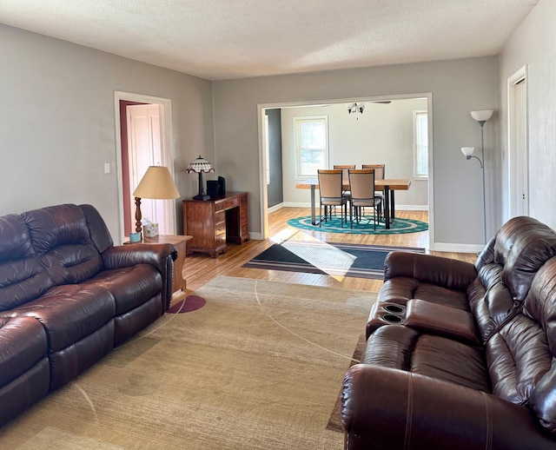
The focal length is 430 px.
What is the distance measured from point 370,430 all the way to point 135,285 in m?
2.25

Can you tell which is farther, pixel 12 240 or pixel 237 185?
pixel 237 185

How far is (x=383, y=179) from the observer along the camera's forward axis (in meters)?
8.95

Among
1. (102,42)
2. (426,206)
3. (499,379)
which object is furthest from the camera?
(426,206)

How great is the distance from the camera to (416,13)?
3.71 m

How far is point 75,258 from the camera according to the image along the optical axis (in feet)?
11.5

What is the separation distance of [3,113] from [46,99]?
0.48m

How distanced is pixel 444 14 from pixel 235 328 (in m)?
3.23

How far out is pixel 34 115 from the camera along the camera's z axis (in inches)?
154

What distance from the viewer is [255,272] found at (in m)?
5.21

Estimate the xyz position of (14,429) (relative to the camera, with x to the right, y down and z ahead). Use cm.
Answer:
(-136, 106, 224)

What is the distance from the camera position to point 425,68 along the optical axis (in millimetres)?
5855

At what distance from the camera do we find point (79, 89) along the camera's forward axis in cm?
439

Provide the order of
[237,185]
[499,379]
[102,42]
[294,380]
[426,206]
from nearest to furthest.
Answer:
1. [499,379]
2. [294,380]
3. [102,42]
4. [237,185]
5. [426,206]

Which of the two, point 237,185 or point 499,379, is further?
point 237,185

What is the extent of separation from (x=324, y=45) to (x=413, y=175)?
577 cm

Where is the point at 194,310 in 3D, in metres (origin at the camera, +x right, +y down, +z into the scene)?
(-0.76, 0.78, 3.94)

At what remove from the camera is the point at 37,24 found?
3695 millimetres

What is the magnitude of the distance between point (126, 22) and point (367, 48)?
261 centimetres

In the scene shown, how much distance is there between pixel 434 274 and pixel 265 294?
5.90 ft

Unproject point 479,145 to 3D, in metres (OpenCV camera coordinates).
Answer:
(2.68, -1.06, 5.77)

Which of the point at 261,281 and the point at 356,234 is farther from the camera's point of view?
the point at 356,234

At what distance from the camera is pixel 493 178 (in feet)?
18.8
